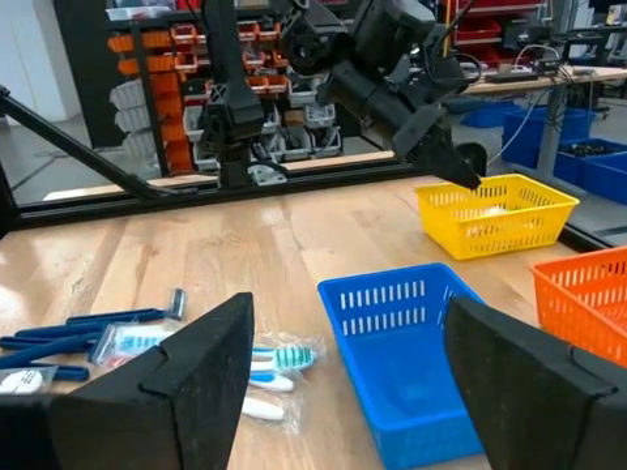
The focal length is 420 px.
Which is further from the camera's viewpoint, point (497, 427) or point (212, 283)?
point (212, 283)

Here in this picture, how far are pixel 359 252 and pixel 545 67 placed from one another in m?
2.62

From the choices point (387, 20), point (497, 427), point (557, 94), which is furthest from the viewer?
point (557, 94)

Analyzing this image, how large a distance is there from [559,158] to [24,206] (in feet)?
10.62

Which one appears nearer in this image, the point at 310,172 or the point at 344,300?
the point at 344,300

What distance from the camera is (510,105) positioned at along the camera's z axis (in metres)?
3.79

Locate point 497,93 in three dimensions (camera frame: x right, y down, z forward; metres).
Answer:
(1.039, -0.804, 2.401)

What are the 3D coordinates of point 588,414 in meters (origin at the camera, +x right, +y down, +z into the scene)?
(0.038, 0.025, 0.058)

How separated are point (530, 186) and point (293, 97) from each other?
1.81 meters

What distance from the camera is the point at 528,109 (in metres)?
3.27

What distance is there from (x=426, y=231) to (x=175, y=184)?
1.450 feet

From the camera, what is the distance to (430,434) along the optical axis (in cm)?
22.7

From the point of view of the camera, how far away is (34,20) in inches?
155.18

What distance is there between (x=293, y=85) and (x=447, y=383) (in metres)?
2.10

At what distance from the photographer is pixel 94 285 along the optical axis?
475 millimetres

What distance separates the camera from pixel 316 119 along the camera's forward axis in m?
2.24

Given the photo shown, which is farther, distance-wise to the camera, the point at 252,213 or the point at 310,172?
the point at 310,172

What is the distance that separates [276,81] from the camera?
7.170 feet

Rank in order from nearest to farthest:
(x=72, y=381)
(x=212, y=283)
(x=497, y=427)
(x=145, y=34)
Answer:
1. (x=497, y=427)
2. (x=72, y=381)
3. (x=212, y=283)
4. (x=145, y=34)

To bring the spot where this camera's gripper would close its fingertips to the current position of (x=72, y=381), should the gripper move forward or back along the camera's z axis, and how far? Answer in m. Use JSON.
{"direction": "forward", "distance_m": 0.227}

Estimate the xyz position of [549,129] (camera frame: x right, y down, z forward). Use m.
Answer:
(1.602, -0.716, 2.882)

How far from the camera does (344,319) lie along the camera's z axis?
0.36 meters

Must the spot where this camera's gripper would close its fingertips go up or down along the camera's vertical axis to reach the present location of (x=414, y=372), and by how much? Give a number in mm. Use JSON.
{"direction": "down", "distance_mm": 87}

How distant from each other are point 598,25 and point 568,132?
2.55 metres

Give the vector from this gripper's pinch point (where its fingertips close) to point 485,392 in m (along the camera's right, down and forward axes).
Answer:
(0.026, 0.013, -0.025)

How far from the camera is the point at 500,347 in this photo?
7.9 centimetres

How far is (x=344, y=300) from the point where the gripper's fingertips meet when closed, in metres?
0.24
